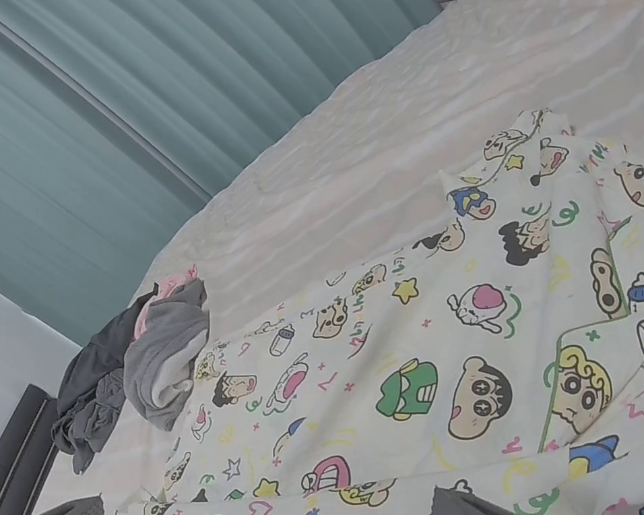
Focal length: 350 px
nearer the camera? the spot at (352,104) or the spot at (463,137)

The spot at (463,137).

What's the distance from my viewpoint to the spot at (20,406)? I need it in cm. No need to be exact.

159 centimetres.

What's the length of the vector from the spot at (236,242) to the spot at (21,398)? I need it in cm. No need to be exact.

218 centimetres.

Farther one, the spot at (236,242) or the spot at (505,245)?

The spot at (236,242).

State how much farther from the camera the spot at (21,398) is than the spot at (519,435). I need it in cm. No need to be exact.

147 centimetres.

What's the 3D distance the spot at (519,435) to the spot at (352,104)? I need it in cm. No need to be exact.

90 centimetres.

